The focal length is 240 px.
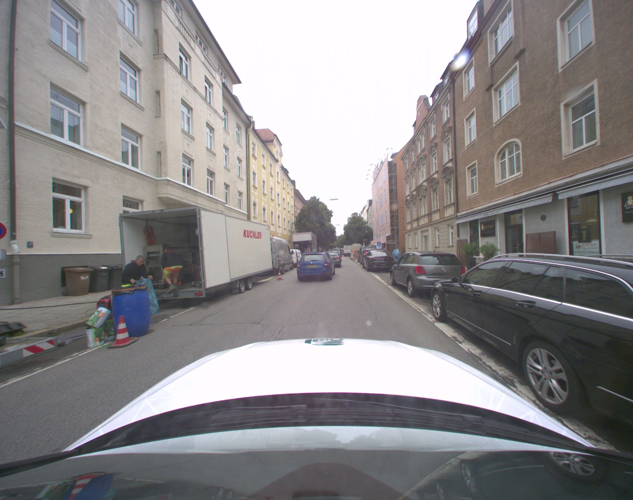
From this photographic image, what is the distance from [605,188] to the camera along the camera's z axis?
783cm

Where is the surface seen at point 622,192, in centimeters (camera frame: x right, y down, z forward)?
(941, -174, 740)

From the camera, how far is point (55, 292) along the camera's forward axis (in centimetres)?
877

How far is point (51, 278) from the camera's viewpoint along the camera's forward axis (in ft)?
28.4

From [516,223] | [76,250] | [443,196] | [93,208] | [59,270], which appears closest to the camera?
[59,270]

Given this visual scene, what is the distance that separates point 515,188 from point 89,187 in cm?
1980

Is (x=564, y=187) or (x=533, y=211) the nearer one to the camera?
(x=564, y=187)

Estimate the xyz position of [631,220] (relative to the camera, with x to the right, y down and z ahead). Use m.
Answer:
(9.36, -0.83, 7.13)

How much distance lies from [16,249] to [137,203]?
5742 millimetres

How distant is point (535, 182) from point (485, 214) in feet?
11.5

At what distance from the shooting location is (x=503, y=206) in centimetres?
1235

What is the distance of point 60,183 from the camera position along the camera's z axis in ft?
30.5

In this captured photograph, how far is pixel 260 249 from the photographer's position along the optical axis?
1111cm

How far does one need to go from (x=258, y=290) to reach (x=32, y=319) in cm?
578

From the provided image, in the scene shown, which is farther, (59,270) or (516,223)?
(516,223)

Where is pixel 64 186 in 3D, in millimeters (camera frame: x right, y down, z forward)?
(-10194, -2455, 9427)

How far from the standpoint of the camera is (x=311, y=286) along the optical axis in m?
9.85

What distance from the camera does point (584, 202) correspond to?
9053 mm

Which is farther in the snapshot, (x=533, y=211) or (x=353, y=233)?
(x=353, y=233)

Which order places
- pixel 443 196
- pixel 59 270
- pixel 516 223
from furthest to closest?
pixel 443 196 → pixel 516 223 → pixel 59 270

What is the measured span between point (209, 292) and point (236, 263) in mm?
1482

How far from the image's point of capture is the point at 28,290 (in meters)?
8.00

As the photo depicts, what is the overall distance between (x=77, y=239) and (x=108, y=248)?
1355mm
